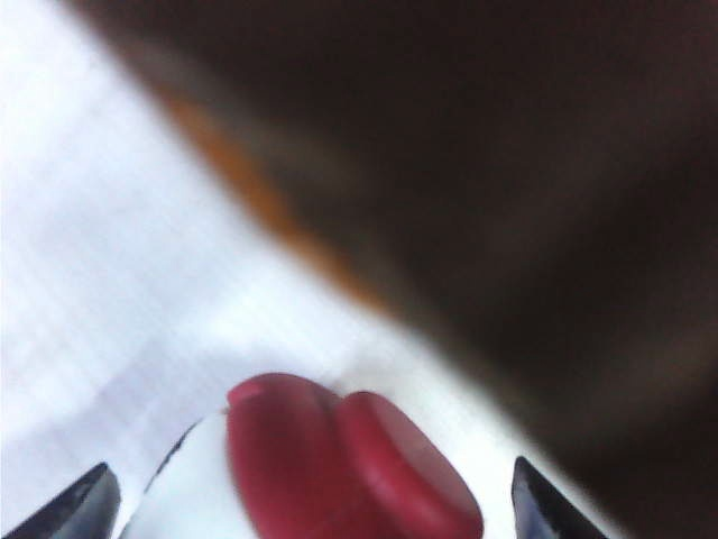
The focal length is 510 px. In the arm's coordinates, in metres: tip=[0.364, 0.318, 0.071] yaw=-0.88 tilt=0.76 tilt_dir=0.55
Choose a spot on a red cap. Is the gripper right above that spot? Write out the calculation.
Red cap: pixel (338, 465)
Where the gripper would land: (317, 466)
Error right in the image ~ 0.003 m
Error up in the image ~ 0.001 m
Image right, in the arm's axes = (cos(yaw), sin(yaw)) = (cos(-0.88), sin(-0.88)) = (0.637, -0.771)
Image up, in the arm's axes = (-sin(yaw), cos(yaw)) = (0.771, 0.637)
Move = error right * image right + error up * image up = 0.003 * (0.637, -0.771) + 0.001 * (0.771, 0.637) = (0.003, -0.002) m
Target = tip + move = (0.364, 0.318) + (0.003, -0.002) = (0.367, 0.316) m
Distance to move = sqrt(0.003**2 + (-0.002)**2) = 0.004 m
Lined up (within 0.02 m)? 0.004 < 0.02, so yes
